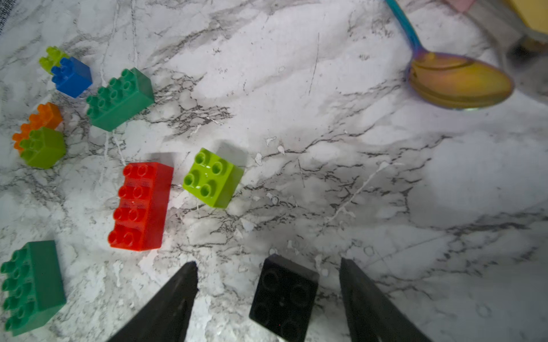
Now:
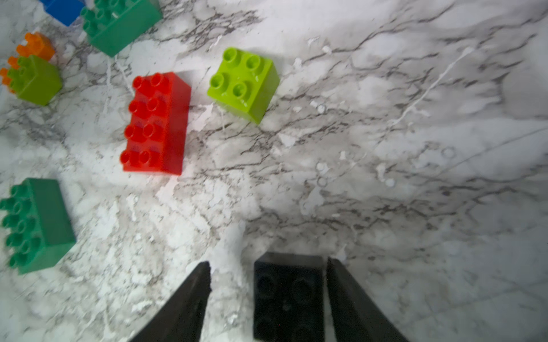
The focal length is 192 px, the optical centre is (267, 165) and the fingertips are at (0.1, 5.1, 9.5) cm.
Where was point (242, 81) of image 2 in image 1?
[209, 181]
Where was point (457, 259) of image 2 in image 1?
out of view
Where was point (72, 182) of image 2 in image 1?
[67, 243]
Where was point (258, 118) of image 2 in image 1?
[224, 204]
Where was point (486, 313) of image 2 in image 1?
out of view
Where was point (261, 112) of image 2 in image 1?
[226, 199]
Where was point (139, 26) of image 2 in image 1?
[134, 110]
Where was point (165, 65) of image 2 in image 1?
[154, 145]
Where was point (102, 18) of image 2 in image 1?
[103, 107]
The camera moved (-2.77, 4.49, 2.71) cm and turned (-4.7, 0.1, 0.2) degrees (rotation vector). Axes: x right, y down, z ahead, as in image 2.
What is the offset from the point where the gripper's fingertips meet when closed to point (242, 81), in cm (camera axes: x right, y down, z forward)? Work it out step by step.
Same point in image 1: (209, 181)
Lens distortion: small, but non-square pixels can throw off triangulation
Depth: about 11.1 cm
Right of the camera: about -1.4 cm
Down from the camera: about -4.5 cm
Offset = (right, down, depth) - fingertips = (-1.4, -4.5, 11.1) - (0.1, 5.1, 9.5) = (-1.5, -9.6, 1.6) cm
Between the fingers? no
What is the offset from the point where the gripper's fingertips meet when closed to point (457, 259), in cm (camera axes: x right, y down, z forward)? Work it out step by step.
Same point in image 1: out of view, so can't triangulate
Depth: about 8.7 cm
Right of the camera: about 8.7 cm
Down from the camera: about 4.0 cm
Offset = (right, down, depth) - fingertips = (8.7, 4.0, 8.7) - (0.1, 5.1, 9.5) = (8.6, -1.1, -0.8) cm
Between the fingers? no
